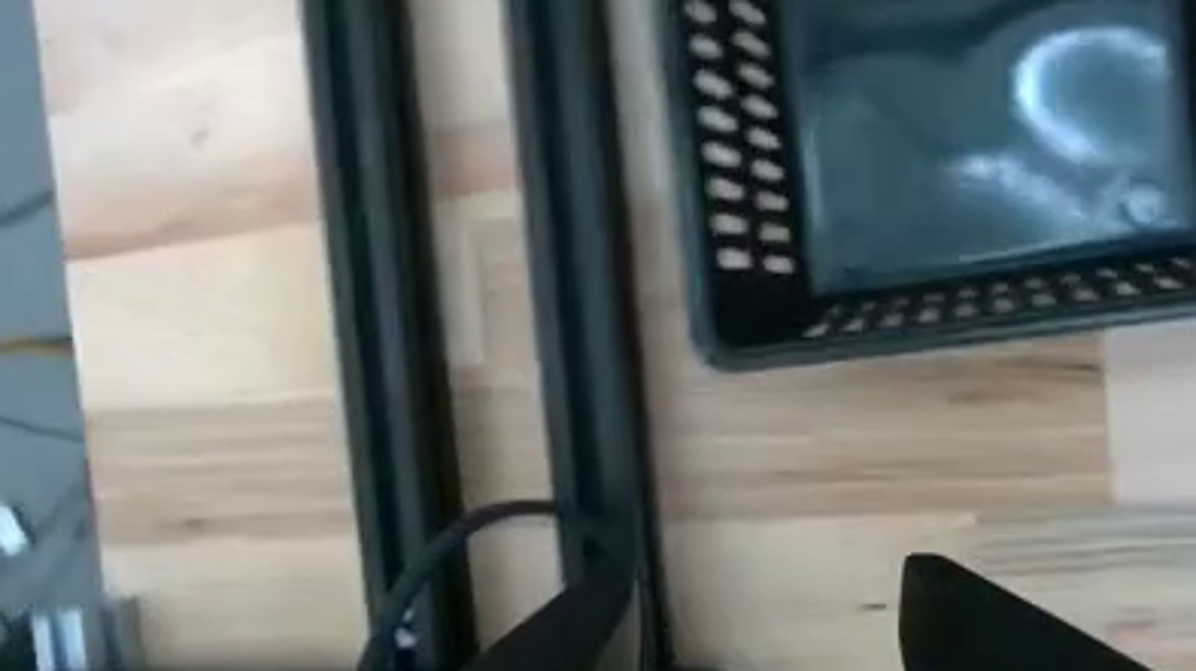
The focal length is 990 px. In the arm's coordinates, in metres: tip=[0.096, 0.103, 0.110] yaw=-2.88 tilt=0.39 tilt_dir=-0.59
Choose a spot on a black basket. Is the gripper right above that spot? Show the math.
Black basket: pixel (1021, 107)
Where the gripper would land: (865, 483)
Offset right in the picture: about 0.034 m
Offset up in the picture: about 0.085 m
Picture right, in the arm's axes = (cos(yaw), sin(yaw)) = (cos(-2.88), sin(-2.88)) = (-0.966, -0.259)
Picture up, in the arm's axes = (-sin(yaw), cos(yaw)) = (0.259, -0.966)
Move = offset right * picture right + offset up * picture up = 0.034 * (-0.966, -0.259) + 0.085 * (0.259, -0.966) = (-0.011, -0.091) m
New position = tip + move = (0.096, 0.103) + (-0.011, -0.091) = (0.085, 0.012) m
Distance to move = sqrt((-0.011)^2 + (-0.091)^2) = 0.092 m
Lined up (within 0.02 m)? 0.092 >= 0.02, so no
